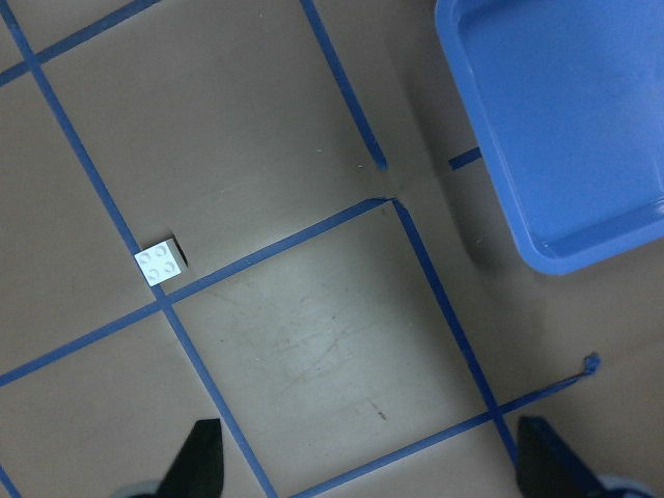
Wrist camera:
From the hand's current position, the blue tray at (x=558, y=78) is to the right.
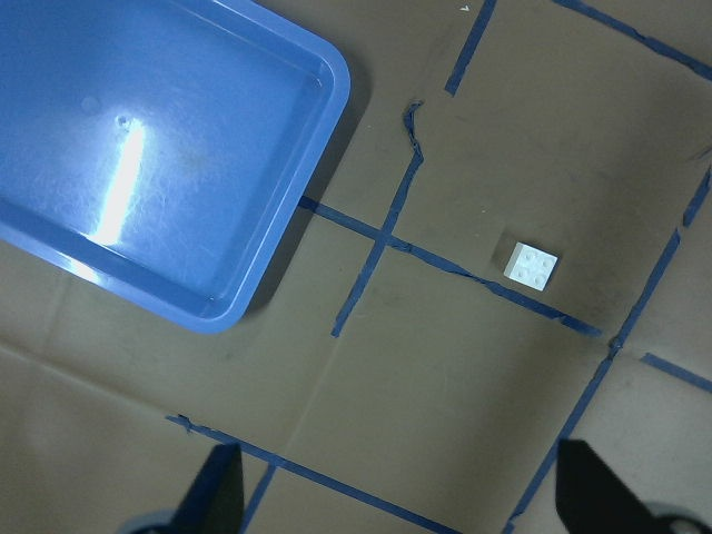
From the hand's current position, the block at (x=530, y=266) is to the right.
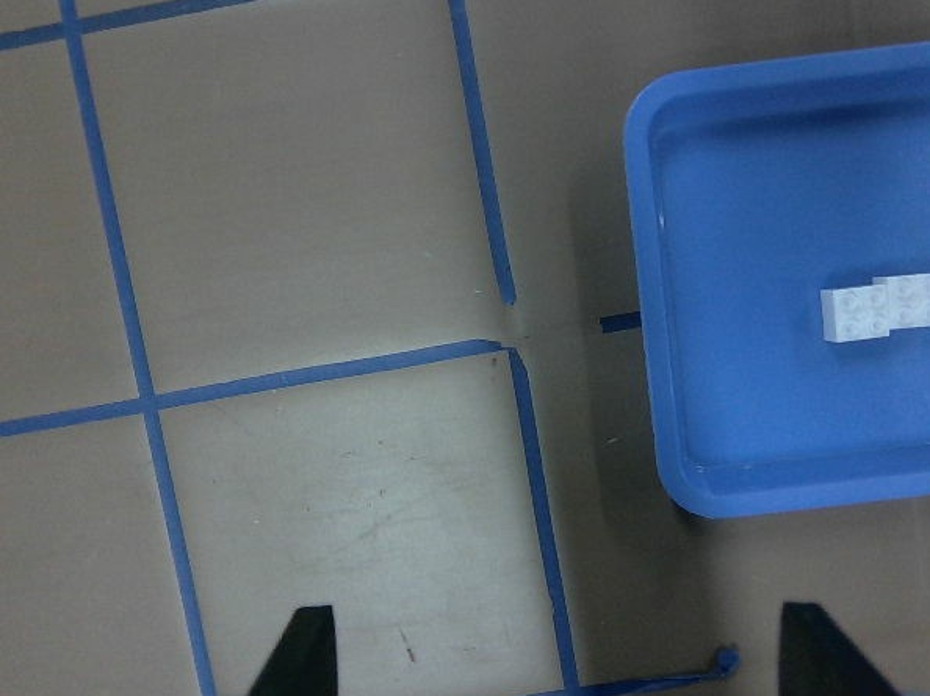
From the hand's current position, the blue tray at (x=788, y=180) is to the right.
